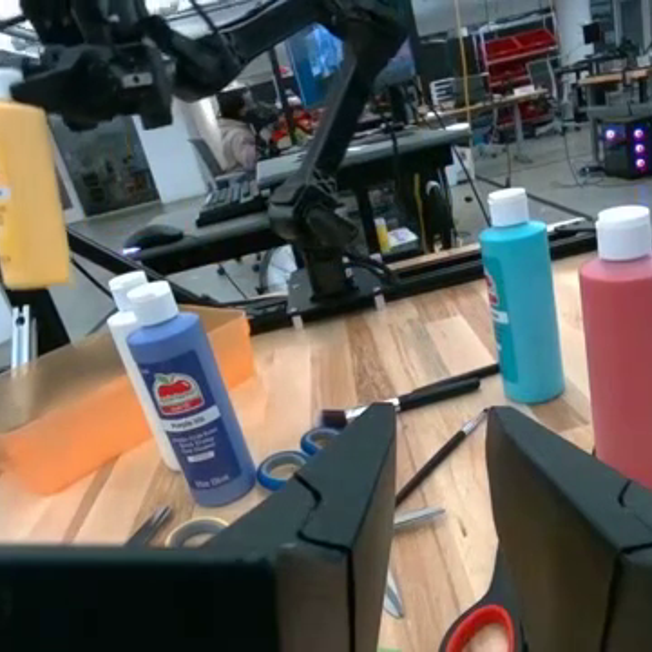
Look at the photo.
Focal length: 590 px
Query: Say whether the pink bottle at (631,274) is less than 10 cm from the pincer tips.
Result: No
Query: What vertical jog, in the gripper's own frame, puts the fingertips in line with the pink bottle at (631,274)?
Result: Down: 2.2 cm
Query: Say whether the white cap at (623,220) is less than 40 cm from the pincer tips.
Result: Yes
